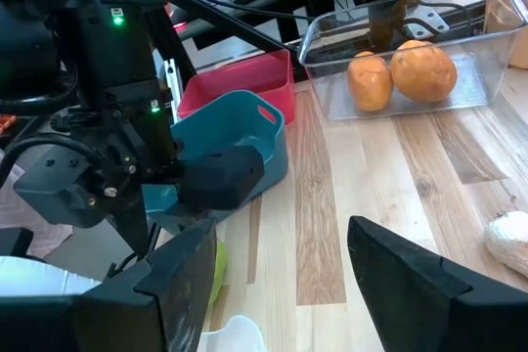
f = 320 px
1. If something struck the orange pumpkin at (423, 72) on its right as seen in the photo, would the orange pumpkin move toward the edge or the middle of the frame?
the middle
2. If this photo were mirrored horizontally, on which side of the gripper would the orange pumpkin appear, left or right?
left
